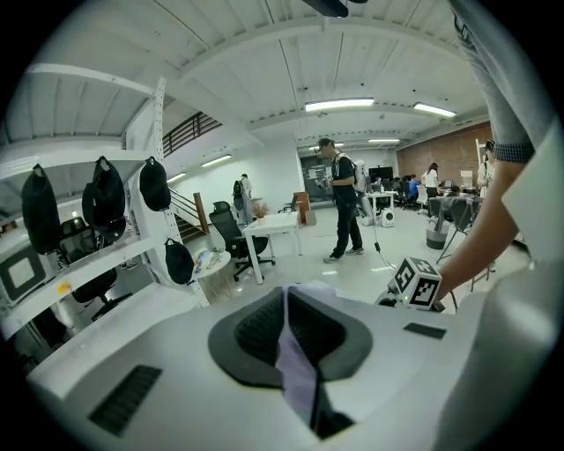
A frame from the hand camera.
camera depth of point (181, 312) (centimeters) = 54.6
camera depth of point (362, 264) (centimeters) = 161.6
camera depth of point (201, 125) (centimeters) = 286.5
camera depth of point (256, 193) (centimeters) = 420.6
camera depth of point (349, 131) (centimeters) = 360.5
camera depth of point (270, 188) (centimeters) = 411.1
